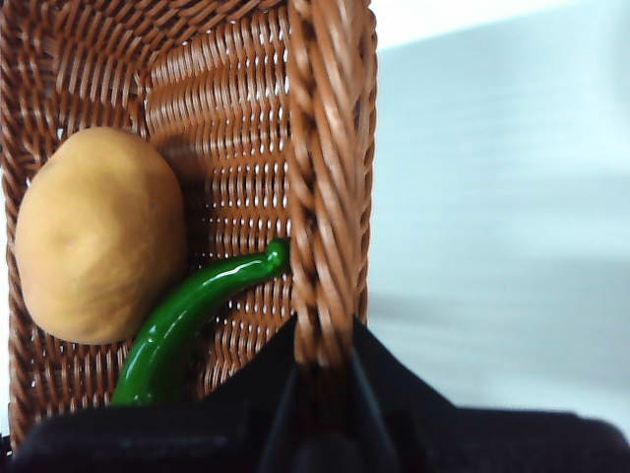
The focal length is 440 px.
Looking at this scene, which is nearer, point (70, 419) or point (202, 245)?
point (70, 419)

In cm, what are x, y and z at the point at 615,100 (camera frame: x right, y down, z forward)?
(17.1, -7.9, 26.0)

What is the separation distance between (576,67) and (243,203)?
0.760 ft

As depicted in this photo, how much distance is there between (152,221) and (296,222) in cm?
9.1

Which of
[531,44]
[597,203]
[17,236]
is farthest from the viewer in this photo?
[531,44]

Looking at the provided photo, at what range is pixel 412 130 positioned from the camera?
0.328 m

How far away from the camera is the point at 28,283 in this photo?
0.158 metres

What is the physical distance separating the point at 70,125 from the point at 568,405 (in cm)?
28.3

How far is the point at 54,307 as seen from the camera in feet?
0.511

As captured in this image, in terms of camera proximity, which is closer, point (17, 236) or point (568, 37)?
point (17, 236)

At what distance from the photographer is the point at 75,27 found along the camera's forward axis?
204 millimetres

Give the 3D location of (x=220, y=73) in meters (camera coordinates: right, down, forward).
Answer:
(-0.044, -0.070, 0.192)

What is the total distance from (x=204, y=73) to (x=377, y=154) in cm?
17.0

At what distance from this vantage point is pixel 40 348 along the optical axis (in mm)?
198

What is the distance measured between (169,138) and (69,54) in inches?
2.30

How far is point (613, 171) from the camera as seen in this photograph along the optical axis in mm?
250

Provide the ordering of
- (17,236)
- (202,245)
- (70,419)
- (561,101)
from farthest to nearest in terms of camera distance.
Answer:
(561,101)
(202,245)
(17,236)
(70,419)

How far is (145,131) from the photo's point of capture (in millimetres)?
224

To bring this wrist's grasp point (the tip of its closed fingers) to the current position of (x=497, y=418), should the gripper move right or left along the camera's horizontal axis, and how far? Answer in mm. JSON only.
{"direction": "right", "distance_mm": 22}

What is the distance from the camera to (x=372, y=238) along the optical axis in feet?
1.044

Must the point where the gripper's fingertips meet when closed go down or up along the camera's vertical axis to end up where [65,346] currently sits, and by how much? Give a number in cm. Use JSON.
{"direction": "down", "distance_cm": 2.1}

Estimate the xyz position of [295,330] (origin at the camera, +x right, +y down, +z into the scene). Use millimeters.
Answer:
(-6, 23, 105)

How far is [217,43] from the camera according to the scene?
19.2cm

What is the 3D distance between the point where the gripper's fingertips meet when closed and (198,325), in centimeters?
7.2

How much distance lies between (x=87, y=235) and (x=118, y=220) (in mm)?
11

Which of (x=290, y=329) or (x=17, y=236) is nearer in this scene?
(x=290, y=329)

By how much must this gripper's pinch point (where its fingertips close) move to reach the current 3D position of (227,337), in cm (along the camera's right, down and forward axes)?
(-4.2, 1.4, 6.8)
